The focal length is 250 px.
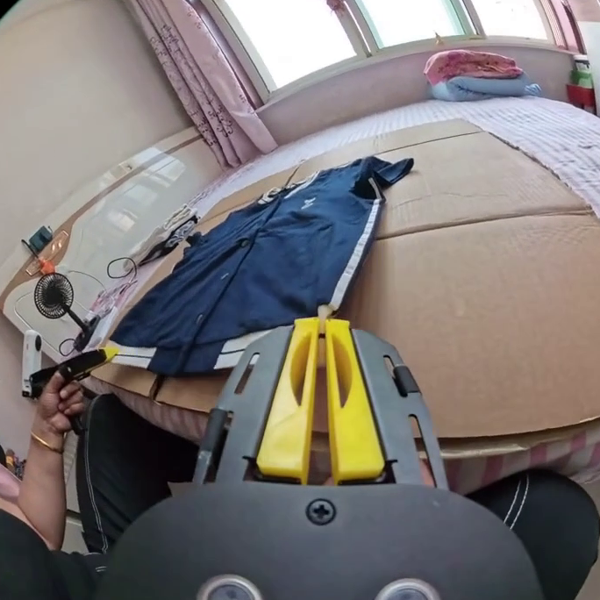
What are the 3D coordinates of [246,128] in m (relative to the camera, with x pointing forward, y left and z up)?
(2.037, 0.539, 1.633)

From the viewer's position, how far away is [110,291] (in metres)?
1.21

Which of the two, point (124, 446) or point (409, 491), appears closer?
point (409, 491)

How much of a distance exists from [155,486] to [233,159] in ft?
8.67

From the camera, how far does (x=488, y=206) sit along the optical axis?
297mm

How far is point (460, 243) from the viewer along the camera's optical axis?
278 mm

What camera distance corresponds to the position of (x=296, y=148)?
64.84 inches

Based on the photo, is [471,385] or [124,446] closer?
[471,385]

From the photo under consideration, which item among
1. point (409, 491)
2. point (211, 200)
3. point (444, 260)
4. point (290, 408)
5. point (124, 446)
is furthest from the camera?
point (211, 200)

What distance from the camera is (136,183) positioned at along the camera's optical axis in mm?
1569

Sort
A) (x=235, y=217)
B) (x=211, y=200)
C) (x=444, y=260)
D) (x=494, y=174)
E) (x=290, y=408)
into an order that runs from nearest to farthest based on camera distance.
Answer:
(x=290, y=408) < (x=444, y=260) < (x=494, y=174) < (x=235, y=217) < (x=211, y=200)

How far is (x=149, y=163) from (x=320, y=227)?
203.0 centimetres

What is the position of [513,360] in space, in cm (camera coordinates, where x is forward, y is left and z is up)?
(15.9, -18.5, -4.9)

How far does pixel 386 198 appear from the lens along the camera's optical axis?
17.79 inches

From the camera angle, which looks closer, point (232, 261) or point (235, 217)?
point (232, 261)

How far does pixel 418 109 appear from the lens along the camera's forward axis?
4.101 feet

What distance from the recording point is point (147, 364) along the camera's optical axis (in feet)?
1.42

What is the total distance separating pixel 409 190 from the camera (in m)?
0.44

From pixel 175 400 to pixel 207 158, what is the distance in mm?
2522

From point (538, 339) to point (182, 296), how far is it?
64.7 centimetres

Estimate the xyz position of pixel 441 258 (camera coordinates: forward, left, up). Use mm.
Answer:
(277, -177, 56)

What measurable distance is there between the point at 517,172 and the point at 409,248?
1.036 ft

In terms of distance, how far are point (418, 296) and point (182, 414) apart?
0.40 m
